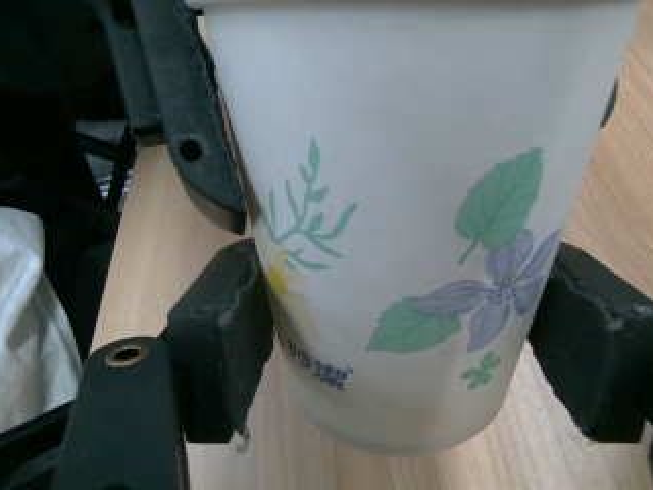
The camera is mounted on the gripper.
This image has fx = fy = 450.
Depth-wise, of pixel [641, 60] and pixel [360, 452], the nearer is pixel [360, 452].
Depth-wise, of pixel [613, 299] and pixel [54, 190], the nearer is pixel [613, 299].
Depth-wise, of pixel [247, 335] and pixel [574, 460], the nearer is pixel [247, 335].
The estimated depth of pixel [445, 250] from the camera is 60 mm.
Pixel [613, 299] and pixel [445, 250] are 32 mm apart.
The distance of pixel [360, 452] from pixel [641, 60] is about 293 mm.
